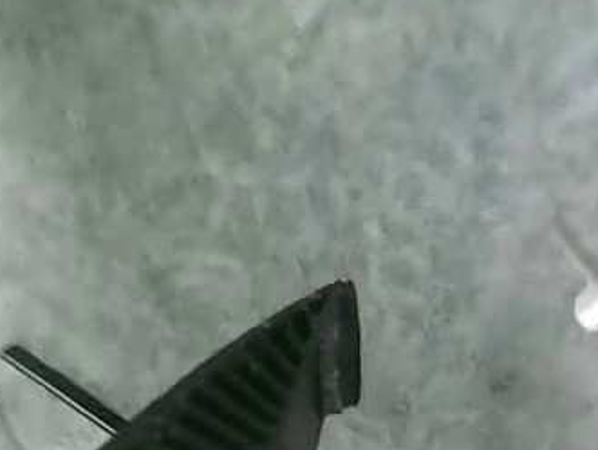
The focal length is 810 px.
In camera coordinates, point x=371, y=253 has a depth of 17.3 cm.
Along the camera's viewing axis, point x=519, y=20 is 14.3 cm out.
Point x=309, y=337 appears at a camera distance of 11.4 cm.
